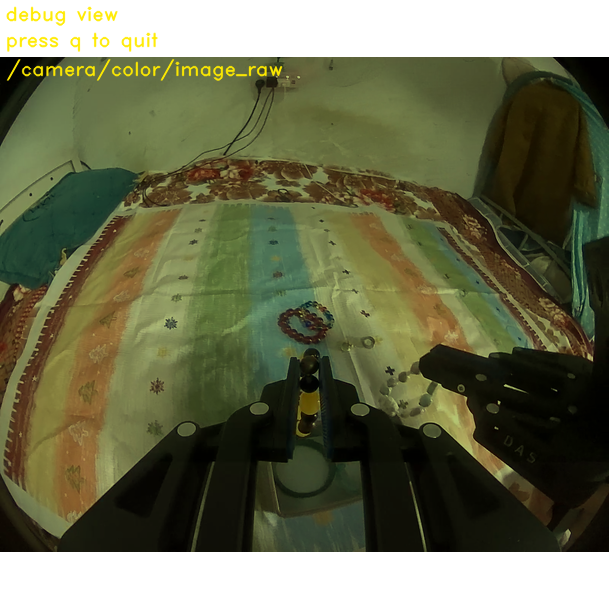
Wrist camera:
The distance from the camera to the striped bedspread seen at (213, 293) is 39.3 cm.
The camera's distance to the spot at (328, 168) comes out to 85.3 cm.
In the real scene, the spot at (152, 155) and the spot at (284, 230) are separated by 76.0 cm, point to point.
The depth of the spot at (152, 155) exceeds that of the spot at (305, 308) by 26.8 cm.
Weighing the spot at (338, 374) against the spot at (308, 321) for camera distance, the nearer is the spot at (338, 374).
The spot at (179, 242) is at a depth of 47.8 cm.
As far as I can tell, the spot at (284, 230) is 57.4 cm from the camera.
